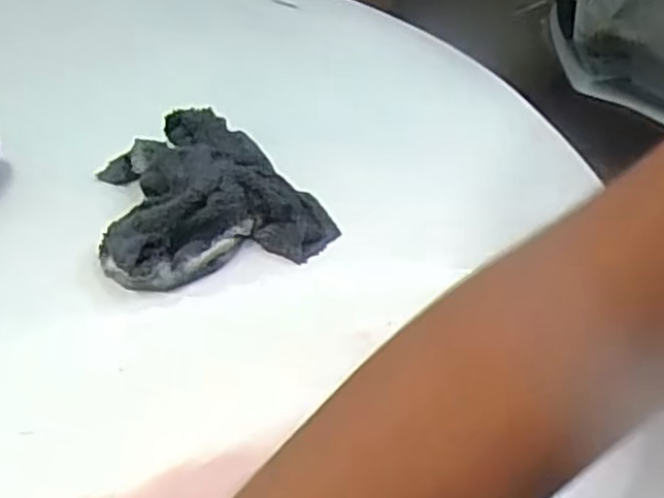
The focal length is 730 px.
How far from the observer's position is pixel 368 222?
1202 millimetres

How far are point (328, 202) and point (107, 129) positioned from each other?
0.360 metres

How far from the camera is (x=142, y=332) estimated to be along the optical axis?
444mm

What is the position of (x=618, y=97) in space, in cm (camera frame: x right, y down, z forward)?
(67.0, -35.5, 173.9)

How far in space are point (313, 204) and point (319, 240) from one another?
1.23 inches

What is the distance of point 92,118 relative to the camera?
106.1 cm

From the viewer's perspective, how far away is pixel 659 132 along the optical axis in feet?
5.431

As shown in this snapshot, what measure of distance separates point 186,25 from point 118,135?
21.8 cm

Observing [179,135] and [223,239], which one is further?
[179,135]

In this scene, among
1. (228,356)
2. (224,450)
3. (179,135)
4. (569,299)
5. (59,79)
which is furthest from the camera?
(59,79)

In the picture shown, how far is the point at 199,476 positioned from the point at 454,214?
0.858 m

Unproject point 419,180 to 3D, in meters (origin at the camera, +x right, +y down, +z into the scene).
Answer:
(0.135, -0.106, 1.140)

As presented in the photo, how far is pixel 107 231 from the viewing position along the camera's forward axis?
1.602 ft

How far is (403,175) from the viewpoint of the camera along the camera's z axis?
1.139 m

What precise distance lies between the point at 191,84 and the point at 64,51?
0.594ft

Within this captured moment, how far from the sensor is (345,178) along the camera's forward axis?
1.150 m

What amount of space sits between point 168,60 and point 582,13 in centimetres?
110.8

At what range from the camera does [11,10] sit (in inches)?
38.33

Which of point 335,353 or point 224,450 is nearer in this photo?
point 224,450

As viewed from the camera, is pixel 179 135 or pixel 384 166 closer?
pixel 179 135

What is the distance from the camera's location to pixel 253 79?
1005 millimetres

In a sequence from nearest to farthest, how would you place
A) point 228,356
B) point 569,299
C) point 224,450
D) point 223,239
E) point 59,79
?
point 569,299 < point 224,450 < point 228,356 < point 223,239 < point 59,79

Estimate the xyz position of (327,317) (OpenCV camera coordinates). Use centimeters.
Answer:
(-0.3, 4.5, 48.5)
